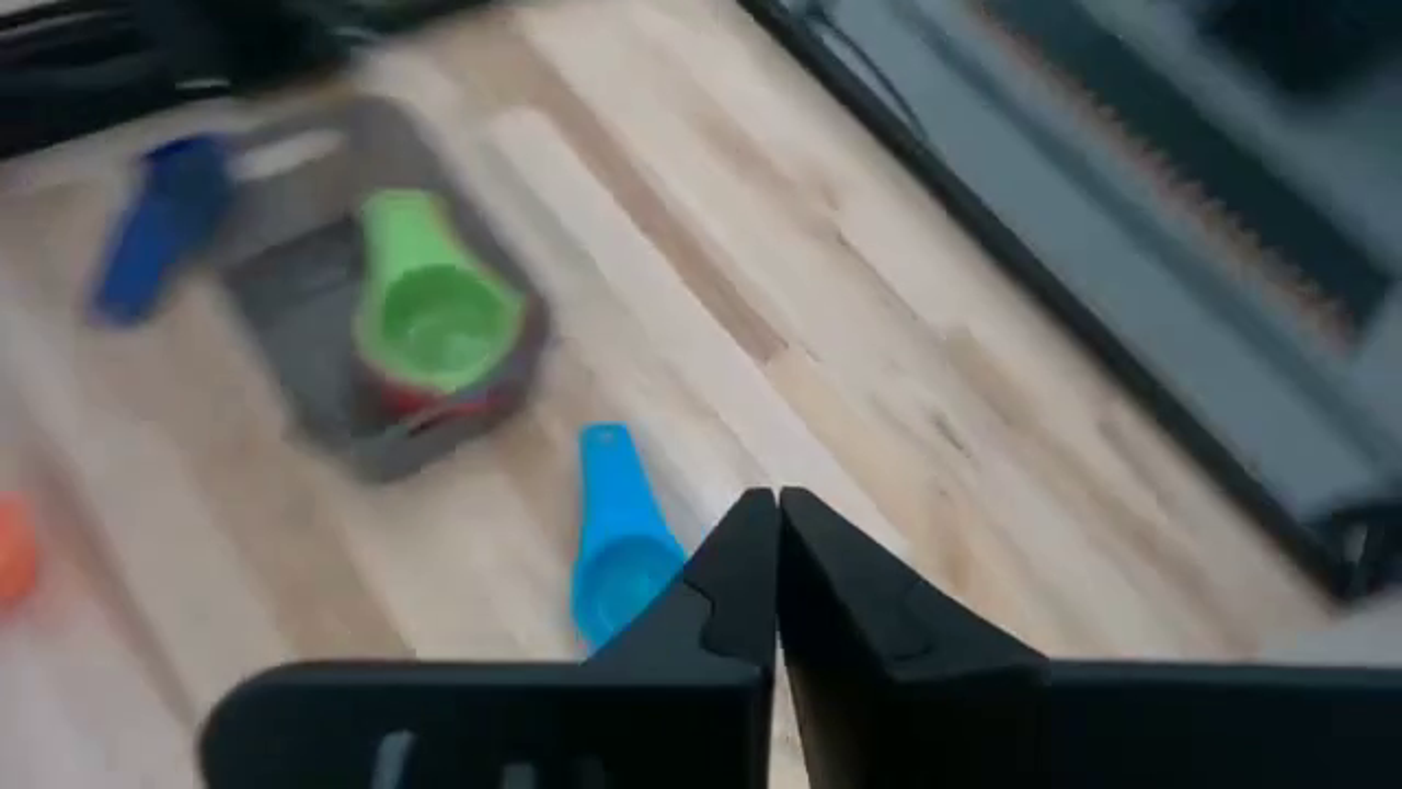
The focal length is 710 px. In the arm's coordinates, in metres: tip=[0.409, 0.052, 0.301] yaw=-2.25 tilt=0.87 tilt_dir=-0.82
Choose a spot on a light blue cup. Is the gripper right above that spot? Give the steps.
Light blue cup: at (629, 559)
Spot straight below the gripper: (635, 700)
Gap right in the picture ≈ -0.010 m
Gap up in the picture ≈ 0.064 m
Picture right, in the arm's axes = (cos(yaw), sin(yaw)) = (cos(-2.25), sin(-2.25)) = (-0.628, -0.778)
Picture up, in the arm's axes = (-sin(yaw), cos(yaw)) = (0.778, -0.628)
Move = gap right × picture right + gap up × picture up = -0.010 × (-0.628, -0.778) + 0.064 × (0.778, -0.628) = (0.056, -0.032) m
Goal = tip + move = (0.409, 0.052) + (0.056, -0.032) = (0.465, 0.020) m
Length of the move = √(0.056² + (-0.032)²) = 0.064 m
Lined up (within 0.02 m)? 0.064 ≥ 0.02, so no
